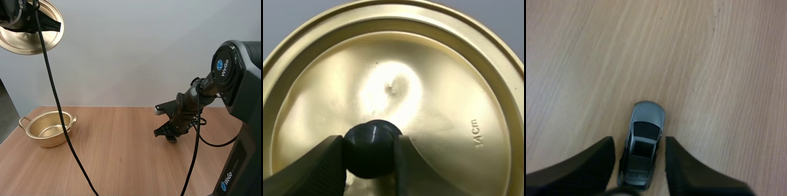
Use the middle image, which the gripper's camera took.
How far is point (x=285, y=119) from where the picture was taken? ~15.4 cm
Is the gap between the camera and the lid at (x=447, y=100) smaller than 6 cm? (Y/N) N
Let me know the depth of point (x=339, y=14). ~14.9 cm
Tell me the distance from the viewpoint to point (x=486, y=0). ~29.4 cm
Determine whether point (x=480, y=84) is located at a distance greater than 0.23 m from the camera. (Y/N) N
